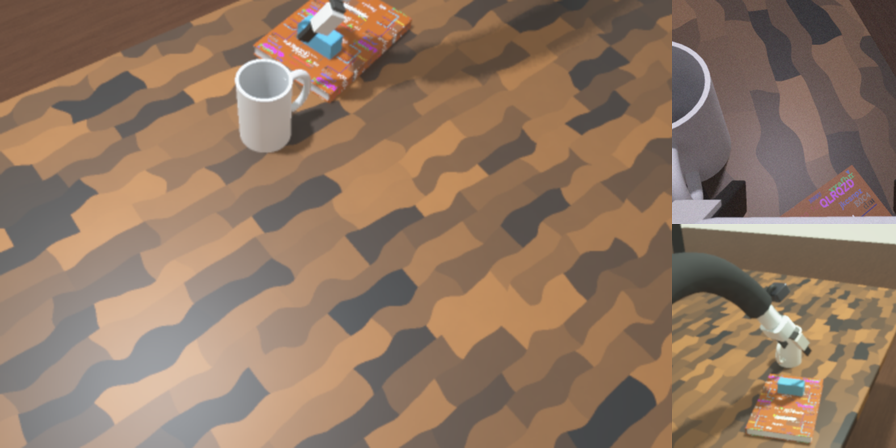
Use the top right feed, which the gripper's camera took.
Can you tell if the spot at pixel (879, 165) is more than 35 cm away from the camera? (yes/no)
no
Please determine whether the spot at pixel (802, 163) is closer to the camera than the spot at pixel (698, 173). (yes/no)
no
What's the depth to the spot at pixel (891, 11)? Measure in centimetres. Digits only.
132.7
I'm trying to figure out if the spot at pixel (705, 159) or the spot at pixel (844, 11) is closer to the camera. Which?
spot at pixel (705, 159)
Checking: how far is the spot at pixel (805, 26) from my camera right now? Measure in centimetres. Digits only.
33.4
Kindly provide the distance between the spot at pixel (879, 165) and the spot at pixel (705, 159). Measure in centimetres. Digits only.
15.8
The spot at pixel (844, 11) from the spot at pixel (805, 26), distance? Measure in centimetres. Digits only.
6.2
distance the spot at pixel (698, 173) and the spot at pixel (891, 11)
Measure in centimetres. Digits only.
139.1
